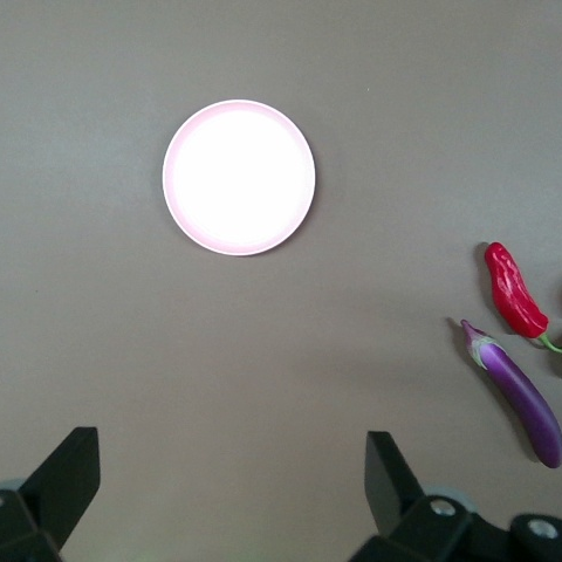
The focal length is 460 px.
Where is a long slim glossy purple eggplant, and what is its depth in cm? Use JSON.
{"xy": [529, 404], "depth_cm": 59.9}
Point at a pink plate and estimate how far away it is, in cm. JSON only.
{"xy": [238, 160], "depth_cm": 60.1}
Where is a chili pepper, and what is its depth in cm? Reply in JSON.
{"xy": [516, 305], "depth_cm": 58.5}
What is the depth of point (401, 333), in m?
0.631
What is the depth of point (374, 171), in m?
0.603
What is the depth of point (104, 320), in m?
0.642
